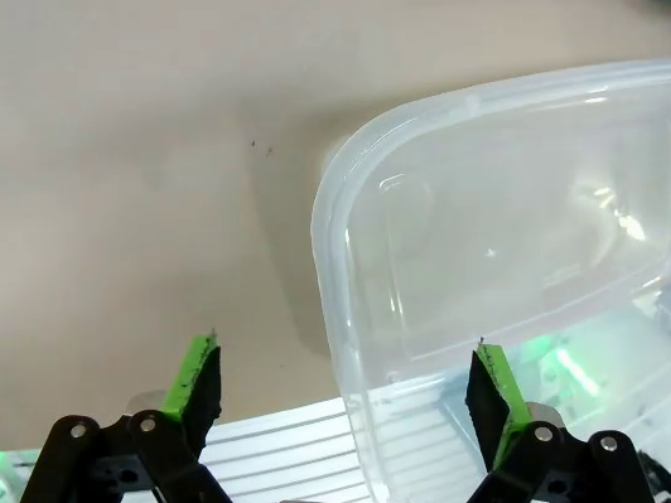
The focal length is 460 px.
In this image, the depth of the spot at column 599, row 90 is roughly 0.238 meters.
The spot at column 299, row 39 appears at a camera distance of 0.195 meters.
Checking the spot at column 564, row 304 against the spot at column 471, row 52, the farther from the camera turns out to be the spot at column 564, row 304.
From the lens, the spot at column 600, row 188 is about 0.262 meters away.
The 3D distance between the spot at column 564, row 304 and the spot at column 467, row 252 comes to 0.096 meters.
From where the picture was taken, the spot at column 394, row 158 is about 0.225 meters away.
Relative to the camera, the spot at column 467, row 252 sits at a depth of 0.254 meters.
